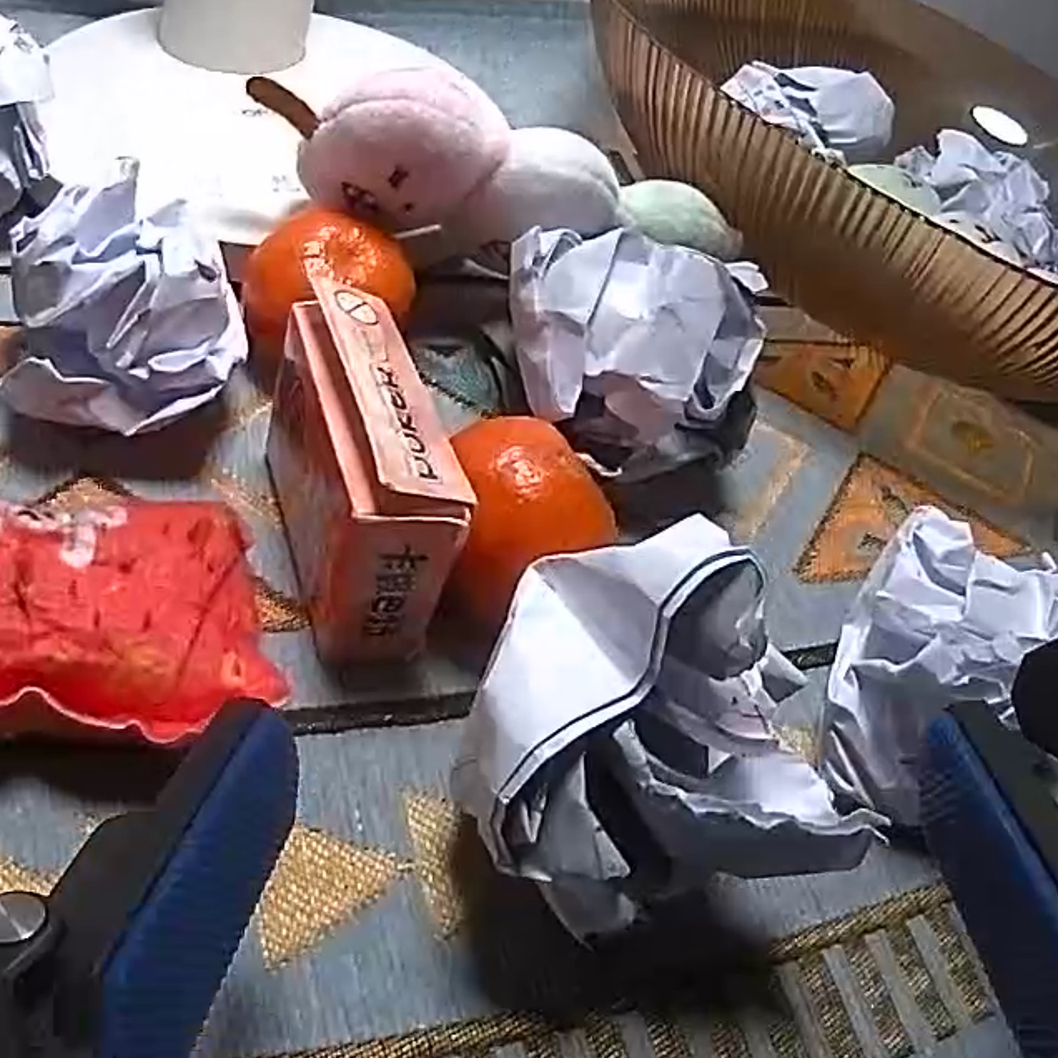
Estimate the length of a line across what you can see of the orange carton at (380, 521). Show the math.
Real size ≈ 6.8 cm
Endpoints: (322, 289), (414, 654)
Apparent size = sqrt((414 - 322)^2 + (654 - 289)^2) = 376 px
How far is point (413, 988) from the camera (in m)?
0.141
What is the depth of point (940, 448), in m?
0.300
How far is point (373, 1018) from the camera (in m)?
0.135
